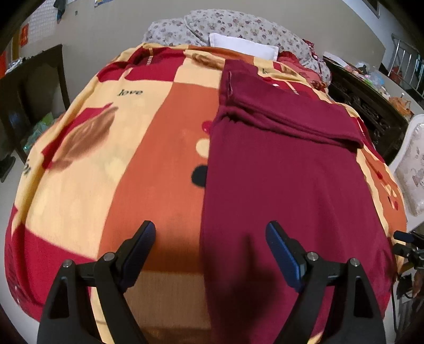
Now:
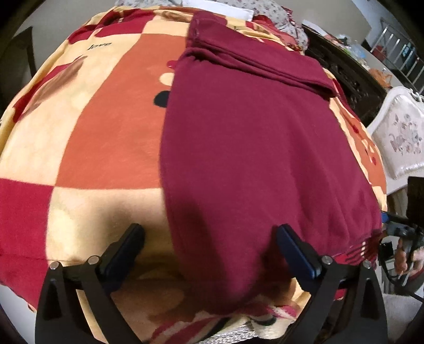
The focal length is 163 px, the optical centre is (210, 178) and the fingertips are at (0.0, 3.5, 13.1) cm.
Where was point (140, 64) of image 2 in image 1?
[174, 126]
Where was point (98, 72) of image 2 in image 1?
[132, 133]
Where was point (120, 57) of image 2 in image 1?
[153, 114]
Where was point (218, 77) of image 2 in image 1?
[253, 143]
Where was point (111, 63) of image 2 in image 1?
[144, 122]
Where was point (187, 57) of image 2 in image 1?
[222, 120]
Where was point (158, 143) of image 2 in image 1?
[198, 231]
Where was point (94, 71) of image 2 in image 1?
[127, 131]
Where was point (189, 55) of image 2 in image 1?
[223, 117]
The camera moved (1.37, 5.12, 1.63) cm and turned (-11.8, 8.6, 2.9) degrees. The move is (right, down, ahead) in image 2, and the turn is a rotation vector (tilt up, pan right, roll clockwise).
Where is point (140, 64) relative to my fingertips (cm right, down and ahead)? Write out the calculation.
In image 1: (174, 126)
Lens distortion: too large to triangulate
Depth ≈ 18.0 cm
Right of the camera ≈ -10.4 cm
Down from the camera ≈ -16.7 cm
Offset = (right, down, depth) − fingertips = (-10.4, -16.7, 18.0) − (0.0, 3.5, 13.1) = (-10.4, -20.2, 4.9) cm
If I closed now, would that point be between the fingertips? no
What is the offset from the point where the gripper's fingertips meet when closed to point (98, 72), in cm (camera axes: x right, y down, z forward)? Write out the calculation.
In image 1: (132, 133)
Lens distortion: too large to triangulate
Depth ≈ 14.7 cm
Right of the camera ≈ -15.3 cm
Down from the camera ≈ -14.5 cm
Offset = (right, down, depth) − fingertips = (-15.3, -14.5, 14.7) − (0.0, 3.5, 13.1) = (-15.3, -18.0, 1.6) cm
If I closed now, would that point be between the fingertips? no
